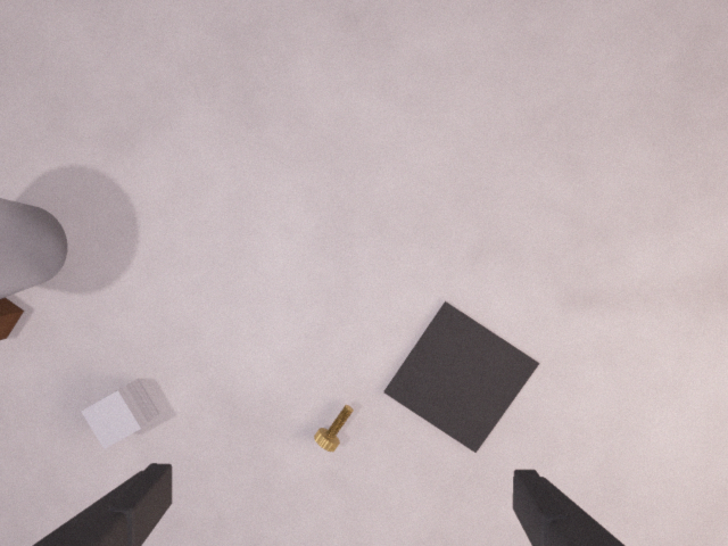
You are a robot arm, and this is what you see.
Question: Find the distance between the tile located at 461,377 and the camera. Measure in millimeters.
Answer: About 406 mm from the camera.

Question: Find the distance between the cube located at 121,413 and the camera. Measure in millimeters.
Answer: About 394 mm from the camera.

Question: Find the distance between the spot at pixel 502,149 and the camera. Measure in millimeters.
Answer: About 394 mm from the camera.

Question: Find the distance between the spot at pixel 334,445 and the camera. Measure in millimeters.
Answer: About 404 mm from the camera.

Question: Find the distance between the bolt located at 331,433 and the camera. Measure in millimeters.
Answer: About 406 mm from the camera.

